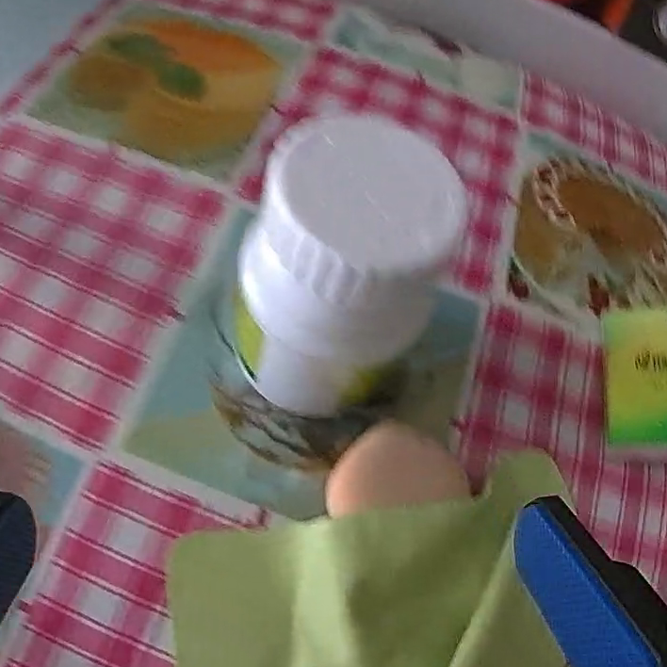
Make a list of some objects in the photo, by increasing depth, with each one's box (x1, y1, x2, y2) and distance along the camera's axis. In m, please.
white plastic bottle: [236, 116, 467, 415]; 0.129 m
brown egg: [325, 422, 471, 517]; 0.191 m

